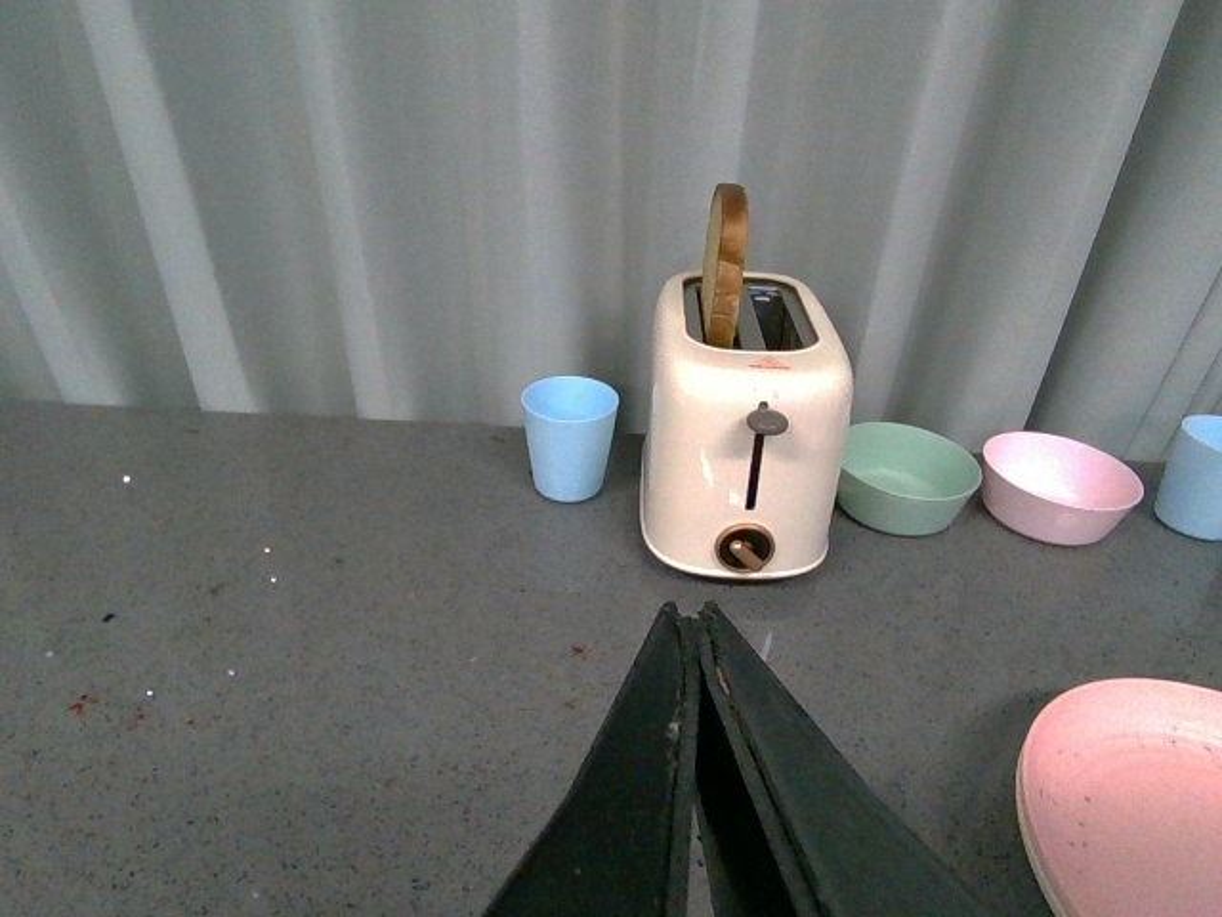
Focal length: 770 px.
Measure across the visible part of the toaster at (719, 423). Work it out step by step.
True span ≈ 12.8 cm
Edge pixels: (649, 418), (847, 434)
Span in the image = √((847 − 649)² + (434 − 418)²) = 199 px
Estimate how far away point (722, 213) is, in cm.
51.1
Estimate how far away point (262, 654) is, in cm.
47.8
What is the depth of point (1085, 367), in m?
0.68
